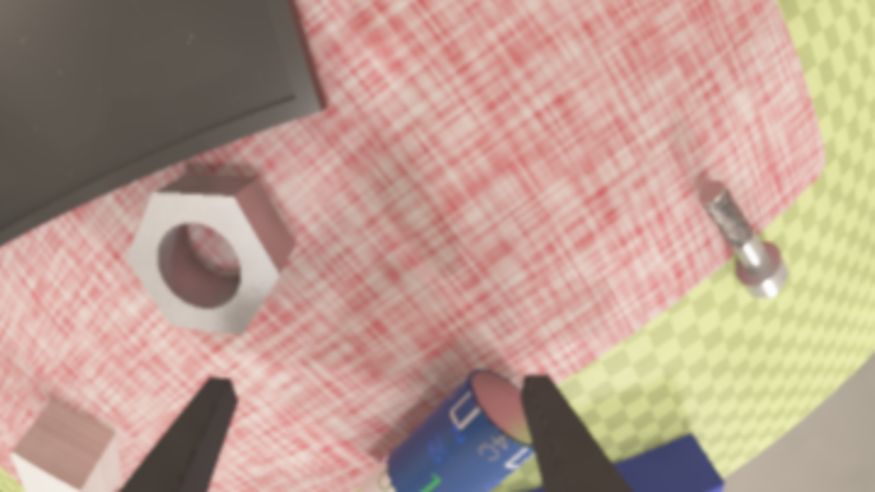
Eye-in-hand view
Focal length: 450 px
**Question:** gripper-frame offset to the block at (69,463) (inches)? Positive means right and down and forward.
**Answer:** [-5.1, +1.9, -0.4]

**Question:** gripper-frame offset to the nut (inches)? Use signs: + is right and down and forward.
**Answer:** [-2.2, -1.3, +0.6]

**Question:** gripper-frame offset to the bolt (inches)? Positive means right and down and forward.
**Answer:** [+4.2, -1.8, +0.5]

